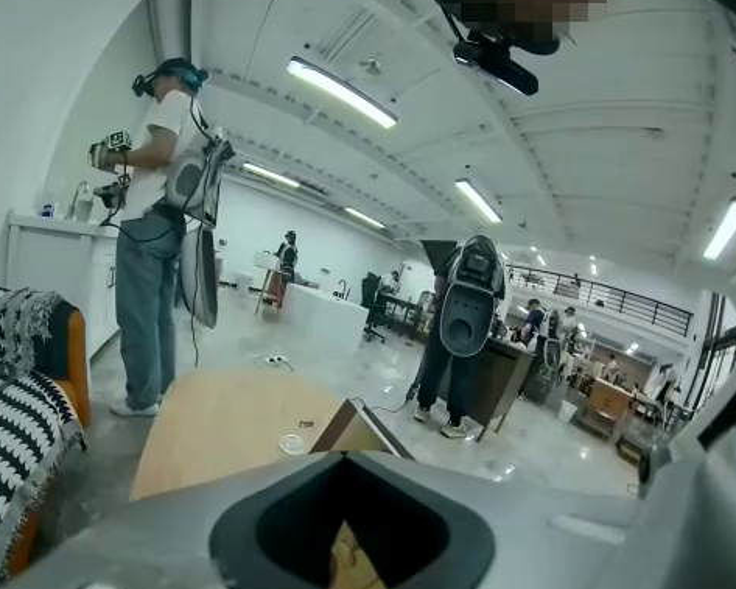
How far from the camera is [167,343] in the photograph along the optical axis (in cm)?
81.3

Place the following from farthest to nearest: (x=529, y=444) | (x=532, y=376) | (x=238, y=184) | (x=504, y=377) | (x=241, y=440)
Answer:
(x=238, y=184), (x=532, y=376), (x=529, y=444), (x=504, y=377), (x=241, y=440)

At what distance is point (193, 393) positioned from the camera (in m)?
0.422

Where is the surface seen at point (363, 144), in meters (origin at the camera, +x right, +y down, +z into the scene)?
(-0.027, -2.200, 3.257)

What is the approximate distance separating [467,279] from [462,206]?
11.056ft

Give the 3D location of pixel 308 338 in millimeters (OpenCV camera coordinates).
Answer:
(-715, 533, 2752)

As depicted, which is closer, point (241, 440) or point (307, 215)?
point (241, 440)

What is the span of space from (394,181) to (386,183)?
175mm

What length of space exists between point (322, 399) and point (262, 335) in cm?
204.7

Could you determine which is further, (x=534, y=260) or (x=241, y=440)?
(x=534, y=260)

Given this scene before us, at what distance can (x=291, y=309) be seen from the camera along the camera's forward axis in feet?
11.013

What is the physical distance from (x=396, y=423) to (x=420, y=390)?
0.310 m

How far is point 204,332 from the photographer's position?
6.277 feet

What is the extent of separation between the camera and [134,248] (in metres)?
0.595

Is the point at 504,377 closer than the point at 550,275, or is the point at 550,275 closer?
the point at 504,377

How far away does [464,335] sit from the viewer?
1.385m

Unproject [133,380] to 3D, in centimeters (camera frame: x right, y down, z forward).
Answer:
(-94.4, 31.0, 63.3)

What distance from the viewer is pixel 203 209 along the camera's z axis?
0.703 m

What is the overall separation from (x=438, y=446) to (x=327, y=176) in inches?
188.52

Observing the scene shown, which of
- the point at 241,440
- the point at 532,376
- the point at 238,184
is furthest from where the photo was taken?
the point at 238,184

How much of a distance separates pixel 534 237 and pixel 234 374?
4.945 m

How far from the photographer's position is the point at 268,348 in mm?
2072

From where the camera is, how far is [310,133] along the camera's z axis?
3.238m
